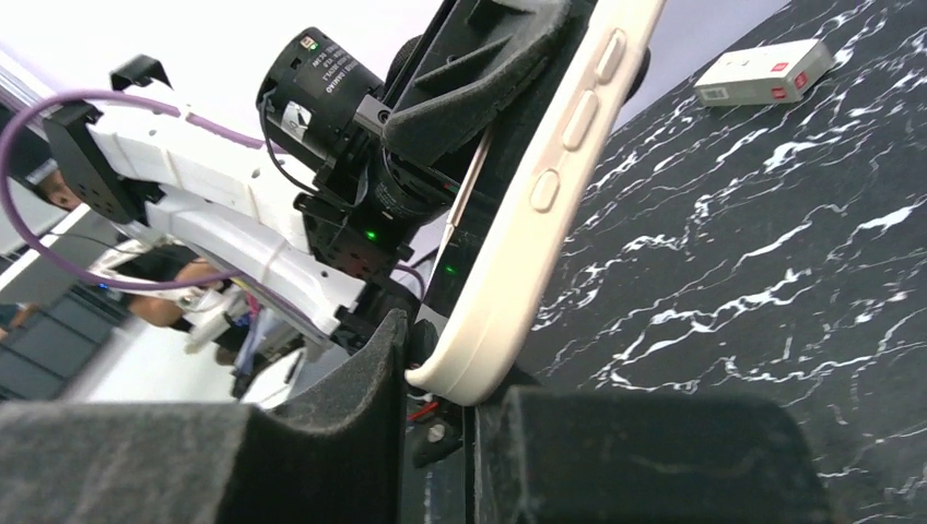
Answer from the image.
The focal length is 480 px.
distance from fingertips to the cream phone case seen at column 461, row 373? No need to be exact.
about 0.06 m

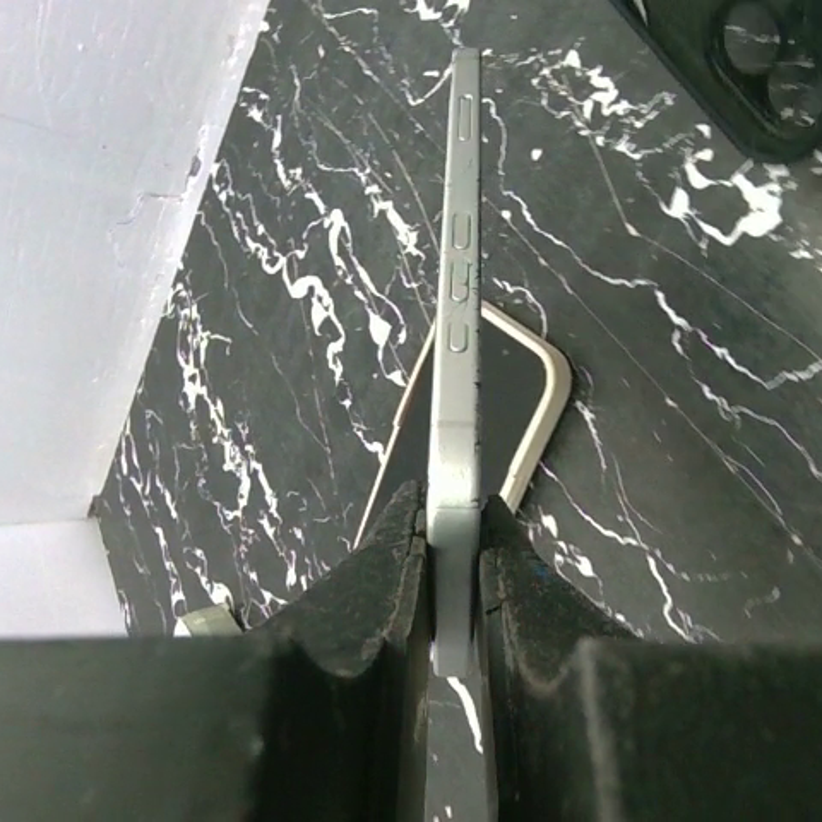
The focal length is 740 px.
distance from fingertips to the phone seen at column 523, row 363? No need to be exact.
about 0.14 m

